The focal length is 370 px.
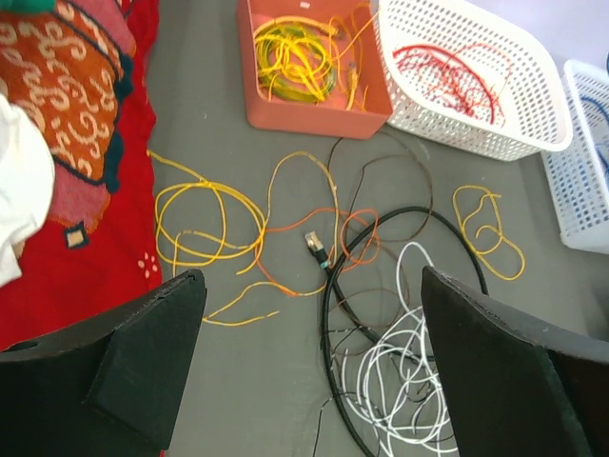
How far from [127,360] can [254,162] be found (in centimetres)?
37.6

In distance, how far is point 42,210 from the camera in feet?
0.78

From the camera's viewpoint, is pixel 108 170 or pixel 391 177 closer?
pixel 108 170

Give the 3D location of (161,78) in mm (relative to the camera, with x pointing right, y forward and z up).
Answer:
(-175, 436, 178)

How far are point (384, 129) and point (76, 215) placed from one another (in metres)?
0.42

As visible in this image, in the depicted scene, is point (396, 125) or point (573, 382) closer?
point (573, 382)

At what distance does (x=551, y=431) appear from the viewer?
0.07m

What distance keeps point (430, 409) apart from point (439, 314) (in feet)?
1.19

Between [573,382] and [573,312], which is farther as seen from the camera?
[573,312]

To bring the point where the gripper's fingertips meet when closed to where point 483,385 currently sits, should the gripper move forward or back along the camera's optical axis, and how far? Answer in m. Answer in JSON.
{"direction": "back", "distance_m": 0.055}

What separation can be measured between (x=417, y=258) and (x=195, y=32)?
41.3 cm

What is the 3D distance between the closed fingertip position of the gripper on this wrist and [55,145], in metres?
0.23

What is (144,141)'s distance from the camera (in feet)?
1.18

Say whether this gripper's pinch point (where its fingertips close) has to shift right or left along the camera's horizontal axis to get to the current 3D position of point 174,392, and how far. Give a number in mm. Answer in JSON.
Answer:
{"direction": "left", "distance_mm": 44}

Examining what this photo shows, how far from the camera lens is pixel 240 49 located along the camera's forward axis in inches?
19.53

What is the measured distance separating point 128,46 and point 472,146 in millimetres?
485

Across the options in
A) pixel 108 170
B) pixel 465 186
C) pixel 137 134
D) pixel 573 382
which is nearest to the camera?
pixel 573 382

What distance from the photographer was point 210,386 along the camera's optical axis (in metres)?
0.35

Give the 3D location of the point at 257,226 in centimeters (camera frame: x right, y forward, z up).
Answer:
(-5.9, 42.1, 0.3)

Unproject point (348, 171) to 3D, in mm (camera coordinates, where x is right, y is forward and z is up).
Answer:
(53, 498, 77)

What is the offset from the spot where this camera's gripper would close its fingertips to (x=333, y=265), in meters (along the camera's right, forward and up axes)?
(0.027, 0.290, -0.023)

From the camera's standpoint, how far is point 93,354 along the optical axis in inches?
2.96

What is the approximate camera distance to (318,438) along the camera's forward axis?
37.2cm

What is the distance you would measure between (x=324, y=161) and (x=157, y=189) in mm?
210

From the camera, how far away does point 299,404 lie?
1.231 feet

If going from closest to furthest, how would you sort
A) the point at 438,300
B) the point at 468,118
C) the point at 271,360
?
the point at 438,300, the point at 271,360, the point at 468,118

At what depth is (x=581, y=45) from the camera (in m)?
0.68
